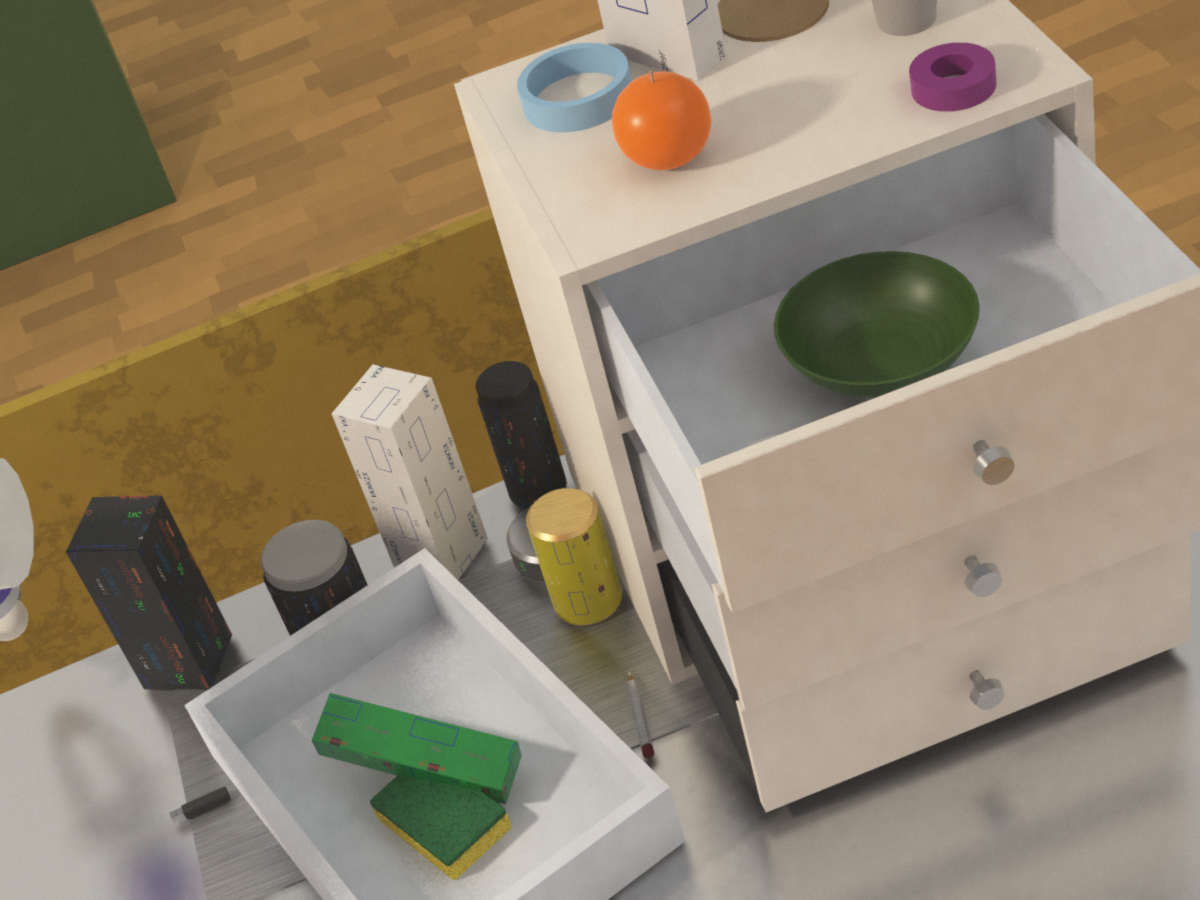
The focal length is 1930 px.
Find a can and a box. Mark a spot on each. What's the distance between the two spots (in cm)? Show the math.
Can: pixel (574, 556), depth ≈ 171.9 cm
Box: pixel (410, 468), depth ≈ 175.1 cm
Difference in the image plane ≈ 16.9 cm
Depth difference = 175.1 - 171.9 = 3.2 cm
Distance = sqrt(difference in the image plane^2 + depth difference^2) = sqrt(16.9^2 + 3.2^2) = 17.2 cm
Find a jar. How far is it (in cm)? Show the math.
Position in the image: (519, 432)
Edges: (491, 442), (549, 423)
Size in the image = sqrt((549 - 491)^2 + (442 - 423)^2) = 61 px
Actual size ≈ 5.9 cm
Distance from the camera = focal length * actual size / size in the image = 1930 * 5.9 / 61 = 186.7 cm
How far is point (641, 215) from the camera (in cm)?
143.4
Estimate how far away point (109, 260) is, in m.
3.748
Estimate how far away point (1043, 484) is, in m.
1.353
